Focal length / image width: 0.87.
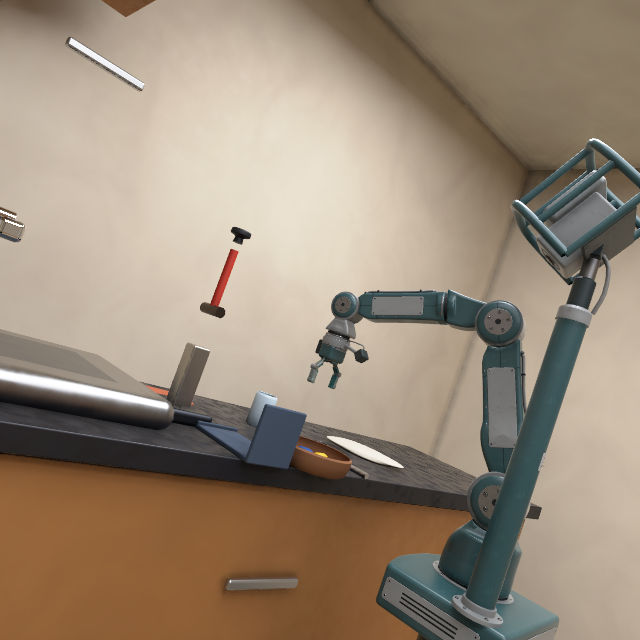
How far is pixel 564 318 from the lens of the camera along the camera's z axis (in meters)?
0.992

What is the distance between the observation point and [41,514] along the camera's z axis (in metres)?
0.974

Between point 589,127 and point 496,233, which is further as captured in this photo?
point 496,233

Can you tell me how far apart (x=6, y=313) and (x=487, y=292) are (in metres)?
2.514

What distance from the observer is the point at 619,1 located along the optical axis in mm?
1887

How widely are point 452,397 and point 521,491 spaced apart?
2.337 m

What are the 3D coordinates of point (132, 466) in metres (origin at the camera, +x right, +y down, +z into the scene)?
(-0.345, 0.270, 1.035)

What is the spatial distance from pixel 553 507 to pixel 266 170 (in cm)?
205.1

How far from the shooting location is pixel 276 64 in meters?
2.121

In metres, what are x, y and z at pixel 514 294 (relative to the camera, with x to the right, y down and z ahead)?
(1.098, -0.144, 3.171)

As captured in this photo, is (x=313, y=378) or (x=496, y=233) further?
(x=496, y=233)

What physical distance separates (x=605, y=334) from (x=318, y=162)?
1641 mm

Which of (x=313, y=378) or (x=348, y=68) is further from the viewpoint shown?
(x=348, y=68)

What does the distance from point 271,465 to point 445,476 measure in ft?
3.498

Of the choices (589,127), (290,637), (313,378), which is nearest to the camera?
(313,378)

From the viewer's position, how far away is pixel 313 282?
243.4 centimetres

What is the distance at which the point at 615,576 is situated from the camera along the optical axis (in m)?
2.433

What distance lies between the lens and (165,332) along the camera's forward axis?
2.030 meters

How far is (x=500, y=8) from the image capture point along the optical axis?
6.939 feet

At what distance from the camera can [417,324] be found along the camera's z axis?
2.940m

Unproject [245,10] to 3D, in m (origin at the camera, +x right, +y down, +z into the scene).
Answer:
(-0.265, -1.102, 2.001)

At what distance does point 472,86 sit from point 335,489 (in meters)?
2.124

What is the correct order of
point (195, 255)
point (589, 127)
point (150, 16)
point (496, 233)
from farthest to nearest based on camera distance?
point (496, 233) → point (589, 127) → point (195, 255) → point (150, 16)
